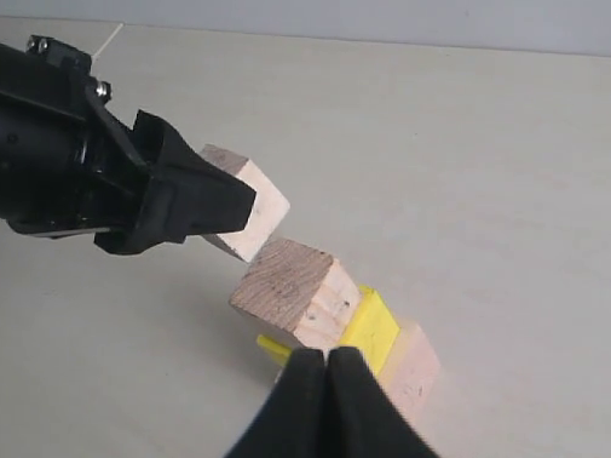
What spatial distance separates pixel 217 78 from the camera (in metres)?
0.814

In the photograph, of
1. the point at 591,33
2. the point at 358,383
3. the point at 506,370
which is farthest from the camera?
the point at 591,33

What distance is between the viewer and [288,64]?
771 millimetres

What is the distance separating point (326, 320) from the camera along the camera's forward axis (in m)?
0.341

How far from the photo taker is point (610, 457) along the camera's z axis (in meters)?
0.394

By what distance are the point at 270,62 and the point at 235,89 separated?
5.9 centimetres

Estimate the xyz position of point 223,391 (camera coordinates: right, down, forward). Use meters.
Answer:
(-0.074, 0.146, 0.538)

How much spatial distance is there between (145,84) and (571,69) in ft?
1.883

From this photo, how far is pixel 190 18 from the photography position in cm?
89.6

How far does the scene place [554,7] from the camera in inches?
22.23

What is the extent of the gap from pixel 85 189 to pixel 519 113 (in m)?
0.455

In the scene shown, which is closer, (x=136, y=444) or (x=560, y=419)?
(x=560, y=419)

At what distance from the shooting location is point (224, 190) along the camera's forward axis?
0.939 feet

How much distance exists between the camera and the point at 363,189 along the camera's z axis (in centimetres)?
60.6

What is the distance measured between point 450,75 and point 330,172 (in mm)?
169

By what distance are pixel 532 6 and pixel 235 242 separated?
42.9 centimetres

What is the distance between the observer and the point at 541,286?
47.6 cm

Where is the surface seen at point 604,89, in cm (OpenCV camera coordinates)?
(28.1, -13.2, 56.0)

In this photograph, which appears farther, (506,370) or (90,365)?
(90,365)

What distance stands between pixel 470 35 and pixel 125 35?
582 millimetres

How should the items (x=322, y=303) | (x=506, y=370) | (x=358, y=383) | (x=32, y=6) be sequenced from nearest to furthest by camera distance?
1. (x=358, y=383)
2. (x=322, y=303)
3. (x=506, y=370)
4. (x=32, y=6)

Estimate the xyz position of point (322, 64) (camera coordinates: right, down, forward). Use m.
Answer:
(0.021, -0.205, 0.744)

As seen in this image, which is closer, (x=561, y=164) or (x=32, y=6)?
(x=561, y=164)
